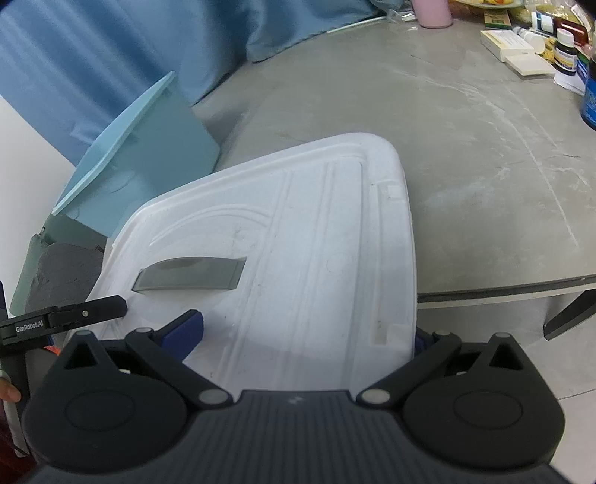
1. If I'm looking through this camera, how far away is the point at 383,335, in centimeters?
9.9 centimeters
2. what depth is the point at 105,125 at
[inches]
32.6 inches
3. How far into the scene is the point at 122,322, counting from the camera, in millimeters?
185 millimeters
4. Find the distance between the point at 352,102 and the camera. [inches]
14.5 inches
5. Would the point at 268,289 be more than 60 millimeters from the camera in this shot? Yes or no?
yes
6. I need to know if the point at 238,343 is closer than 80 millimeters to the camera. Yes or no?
no
